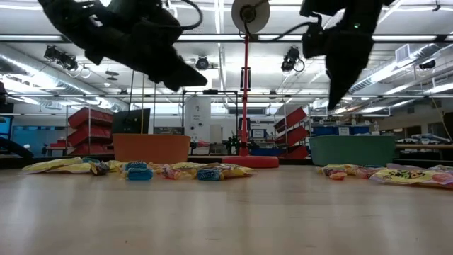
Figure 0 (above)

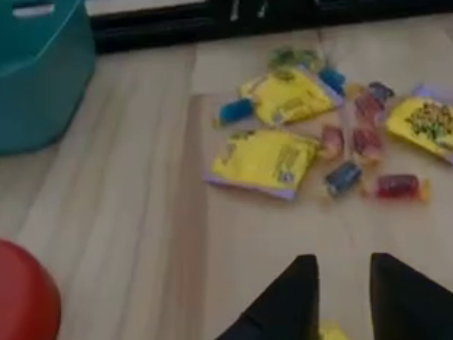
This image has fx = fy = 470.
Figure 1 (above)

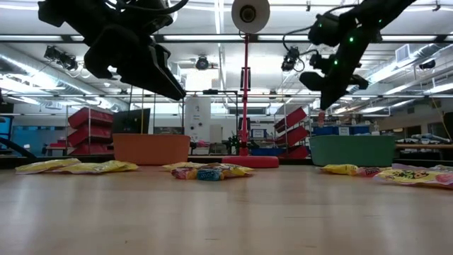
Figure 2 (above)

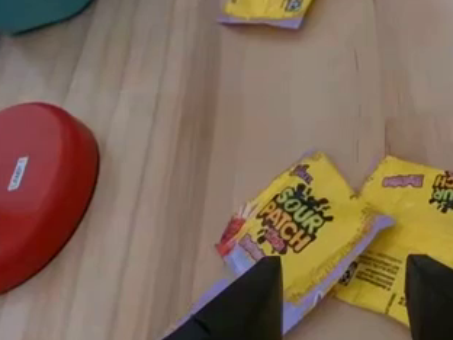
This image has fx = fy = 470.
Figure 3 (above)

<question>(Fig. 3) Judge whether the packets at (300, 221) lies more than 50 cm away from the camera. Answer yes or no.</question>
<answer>No</answer>
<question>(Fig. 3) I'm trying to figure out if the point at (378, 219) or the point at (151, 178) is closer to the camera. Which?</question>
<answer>The point at (378, 219).</answer>
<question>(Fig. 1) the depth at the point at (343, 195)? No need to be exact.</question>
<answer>It's roughly 34 cm from the lens.</answer>
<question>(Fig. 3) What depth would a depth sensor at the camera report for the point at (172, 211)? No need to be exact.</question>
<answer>That's 30 cm.</answer>
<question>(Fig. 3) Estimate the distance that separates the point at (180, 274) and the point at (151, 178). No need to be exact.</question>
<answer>approx 8 cm</answer>
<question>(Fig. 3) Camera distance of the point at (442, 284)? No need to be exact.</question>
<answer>The camera is 8 cm from the point at (442, 284).</answer>
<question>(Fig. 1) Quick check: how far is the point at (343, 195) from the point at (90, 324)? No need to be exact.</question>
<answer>~19 cm</answer>
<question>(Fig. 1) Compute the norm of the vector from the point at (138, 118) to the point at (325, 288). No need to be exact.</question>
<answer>It comes to 26 cm.</answer>
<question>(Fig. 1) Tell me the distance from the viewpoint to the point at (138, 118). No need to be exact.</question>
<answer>Close to 47 cm.</answer>
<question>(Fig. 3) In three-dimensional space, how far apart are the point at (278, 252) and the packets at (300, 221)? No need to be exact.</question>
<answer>Around 2 cm, point to point.</answer>
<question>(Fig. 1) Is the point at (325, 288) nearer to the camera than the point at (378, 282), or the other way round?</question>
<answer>Pretty sure it's the point at (378, 282).</answer>
